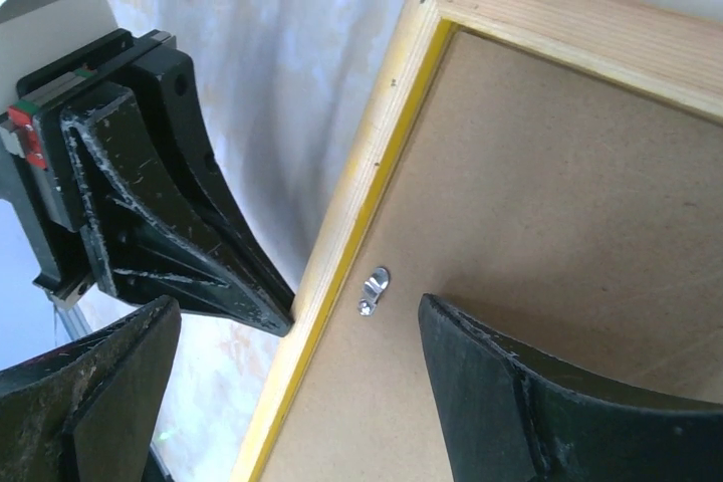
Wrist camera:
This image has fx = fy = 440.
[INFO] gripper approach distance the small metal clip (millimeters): 18
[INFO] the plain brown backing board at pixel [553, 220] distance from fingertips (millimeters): 82
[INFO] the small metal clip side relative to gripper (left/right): right
